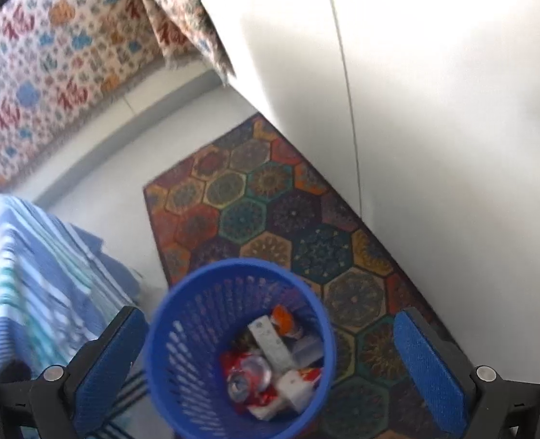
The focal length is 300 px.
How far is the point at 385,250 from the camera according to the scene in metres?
0.578

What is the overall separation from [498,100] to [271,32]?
1.063 feet

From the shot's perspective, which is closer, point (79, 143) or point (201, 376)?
point (201, 376)

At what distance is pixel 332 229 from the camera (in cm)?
63.6

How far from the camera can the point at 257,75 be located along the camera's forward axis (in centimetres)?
56.4

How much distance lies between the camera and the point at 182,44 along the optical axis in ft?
2.548

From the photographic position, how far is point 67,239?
0.443m

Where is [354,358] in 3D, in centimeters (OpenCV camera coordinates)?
(15.6, 25.6, 49.0)

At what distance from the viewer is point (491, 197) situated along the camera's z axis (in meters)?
0.175

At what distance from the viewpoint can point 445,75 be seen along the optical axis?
0.503 feet

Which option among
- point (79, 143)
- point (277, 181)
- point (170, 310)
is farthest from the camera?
point (79, 143)

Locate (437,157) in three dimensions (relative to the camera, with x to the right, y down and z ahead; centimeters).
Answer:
(14.0, -5.2, 21.6)

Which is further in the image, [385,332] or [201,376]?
[385,332]

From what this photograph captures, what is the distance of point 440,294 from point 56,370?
421 mm

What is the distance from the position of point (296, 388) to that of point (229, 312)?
165 millimetres

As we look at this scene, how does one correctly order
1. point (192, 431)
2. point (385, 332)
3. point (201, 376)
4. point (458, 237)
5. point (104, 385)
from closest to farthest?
point (104, 385), point (458, 237), point (192, 431), point (201, 376), point (385, 332)

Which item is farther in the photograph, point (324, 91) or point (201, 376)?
point (201, 376)

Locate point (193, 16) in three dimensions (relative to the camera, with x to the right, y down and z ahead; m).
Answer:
(-0.181, -0.484, 0.570)

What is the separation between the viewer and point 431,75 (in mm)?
166

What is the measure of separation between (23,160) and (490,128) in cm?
124.6

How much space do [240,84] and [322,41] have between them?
0.556 m

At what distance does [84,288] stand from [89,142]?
767mm

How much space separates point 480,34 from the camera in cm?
10.6
